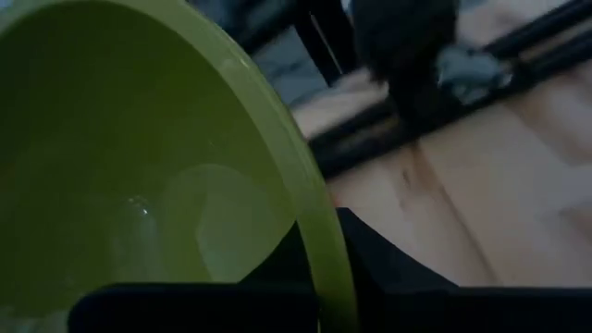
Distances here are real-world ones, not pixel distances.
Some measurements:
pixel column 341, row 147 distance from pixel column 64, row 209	27.2 cm.
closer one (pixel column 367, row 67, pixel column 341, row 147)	Pixel column 367, row 67.
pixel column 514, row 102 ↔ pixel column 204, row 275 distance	32.3 cm.
